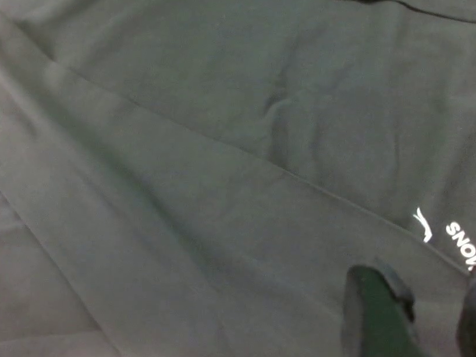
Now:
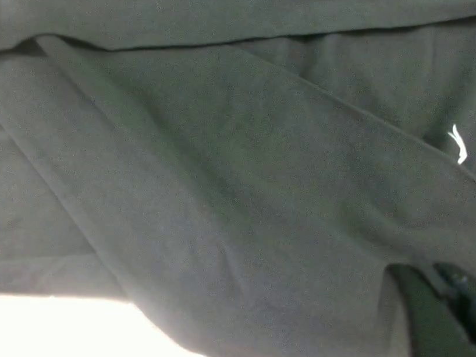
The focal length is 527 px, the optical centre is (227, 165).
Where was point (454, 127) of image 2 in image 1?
[418, 210]
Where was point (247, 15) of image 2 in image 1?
[237, 118]
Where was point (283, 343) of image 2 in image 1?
out of view
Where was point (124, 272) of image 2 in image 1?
[127, 348]
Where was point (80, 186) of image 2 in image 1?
[87, 267]
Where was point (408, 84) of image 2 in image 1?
[377, 174]
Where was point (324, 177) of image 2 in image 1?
[308, 255]
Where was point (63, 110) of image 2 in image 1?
[75, 200]
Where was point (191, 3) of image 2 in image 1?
[188, 108]
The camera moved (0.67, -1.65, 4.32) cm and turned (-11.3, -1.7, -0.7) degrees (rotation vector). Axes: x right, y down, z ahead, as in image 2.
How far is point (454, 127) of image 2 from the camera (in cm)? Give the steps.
Same point in image 1: (418, 210)
Lens distortion: small
Corrected for the turn = (418, 210) rotated by (11.3, 1.7, 0.7) degrees = (436, 108)
Shift in y = 108 - 127 = -19 px
Pixels from centre = 108 - 165 = -57 px
Depth = (focal length · move down - pixels from centre · move ahead) / shift = (527 · (-1.65) - (-57) · 4.32) / (-19) = (-869.55 - (-246.24)) / (-19) = -623.31 / (-19) = 32.8 cm
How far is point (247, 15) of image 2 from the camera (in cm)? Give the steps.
Same point in image 1: (237, 118)
Lens distortion: small
Corrected for the turn = (237, 118) rotated by (11.3, 1.7, 0.7) degrees = (255, 10)
Shift in x = 255 - 247 = 8 px, too small to triangulate
Depth by eye ≈ 34.8 cm
